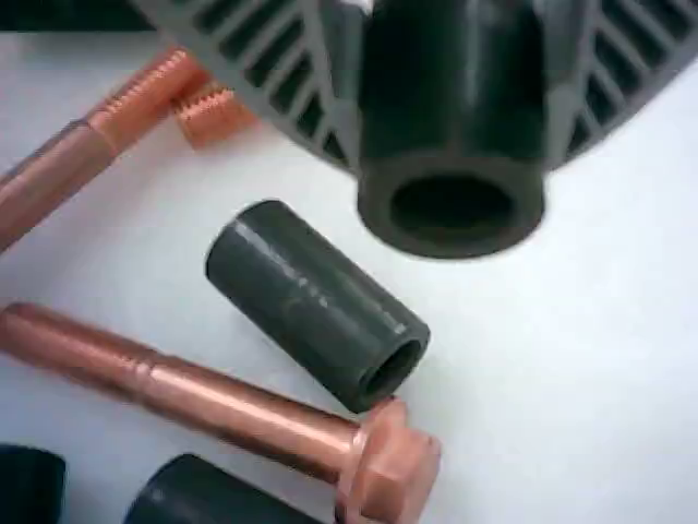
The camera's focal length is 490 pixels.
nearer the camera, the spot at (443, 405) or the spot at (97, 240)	The spot at (97, 240)
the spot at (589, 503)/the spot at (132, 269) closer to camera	The spot at (132, 269)
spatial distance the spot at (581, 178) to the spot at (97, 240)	17.3cm
